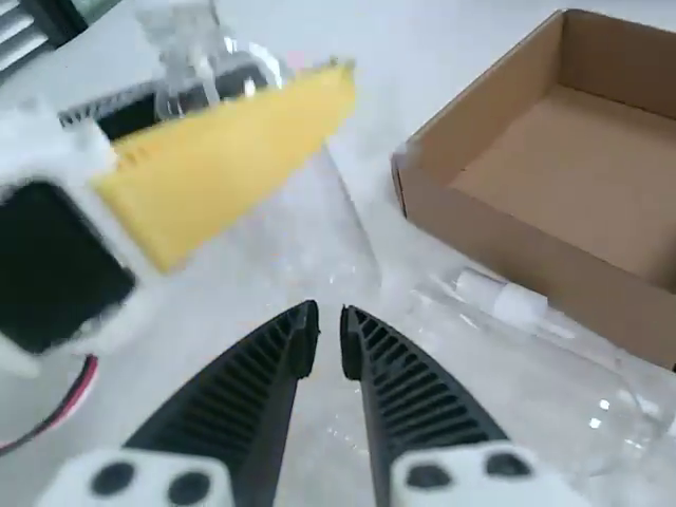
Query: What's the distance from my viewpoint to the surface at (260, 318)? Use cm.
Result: The camera is 27.2 cm from the surface at (260, 318).
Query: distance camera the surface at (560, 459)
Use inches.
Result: Looks like 7.6 in.
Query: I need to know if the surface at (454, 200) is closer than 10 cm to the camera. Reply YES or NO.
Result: NO
